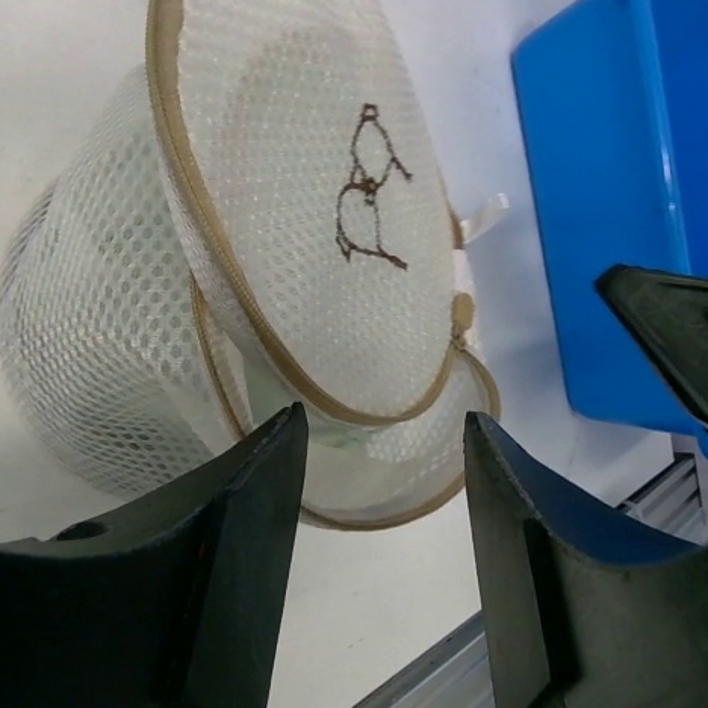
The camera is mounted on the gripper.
I need to move sideways to line up with the laundry bag located at (109, 316), and the move is 75 millimetres left.
To reach the blue bin located at (639, 150), the hand has to go right.
Depth-wise, along the approach, the laundry bag located at (109, 316) lies in front of the fingers by 26 millimetres.
Along where the gripper points, the separation between its tips and the blue bin located at (639, 150) is 300 millimetres.
